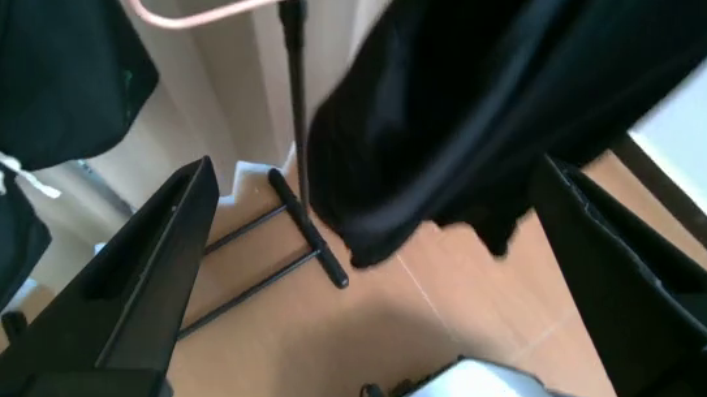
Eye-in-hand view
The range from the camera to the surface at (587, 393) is 1109 mm.
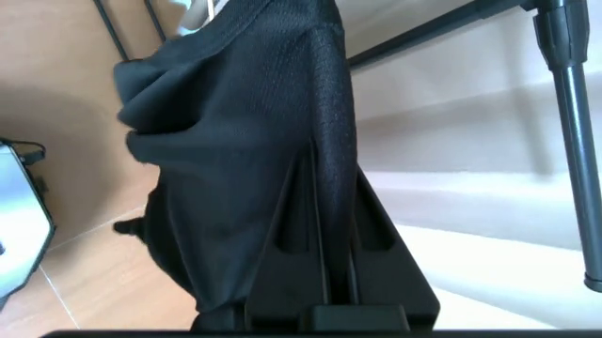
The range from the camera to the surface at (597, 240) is 313 mm.
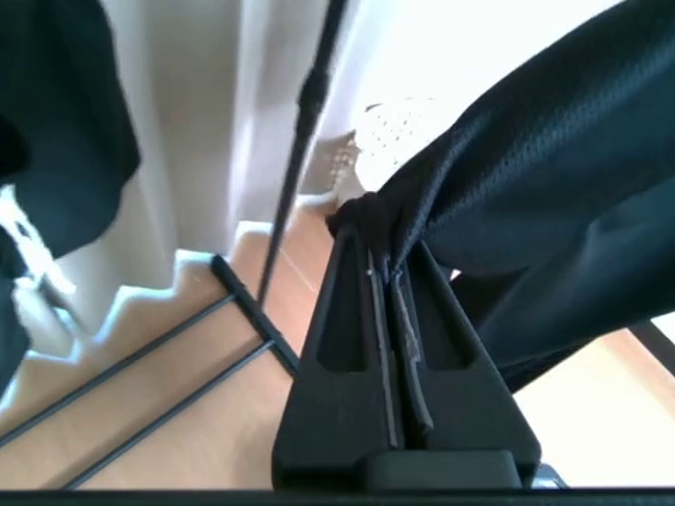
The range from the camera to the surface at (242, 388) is 1139 mm.
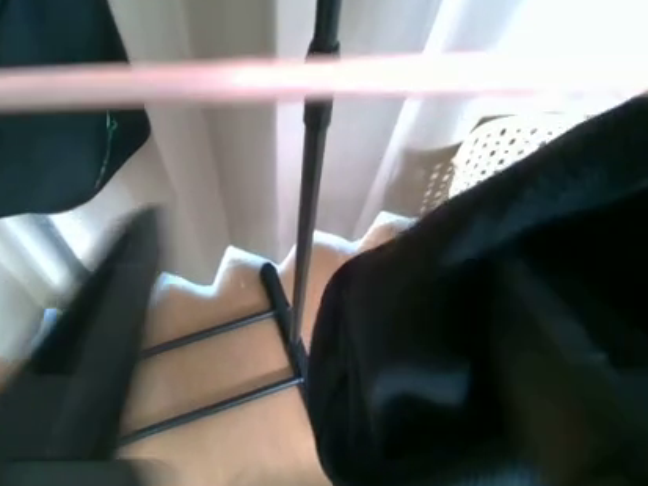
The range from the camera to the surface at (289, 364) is 1131 mm.
